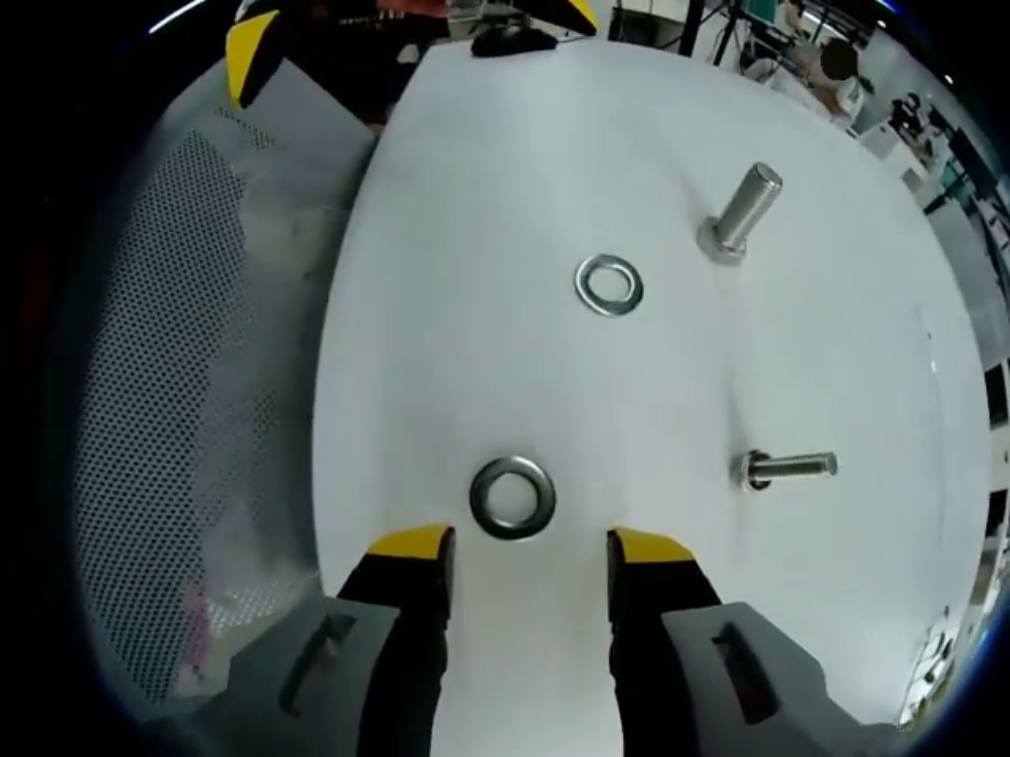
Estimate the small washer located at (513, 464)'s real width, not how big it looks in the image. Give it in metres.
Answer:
0.035
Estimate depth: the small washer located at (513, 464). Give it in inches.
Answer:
5.5
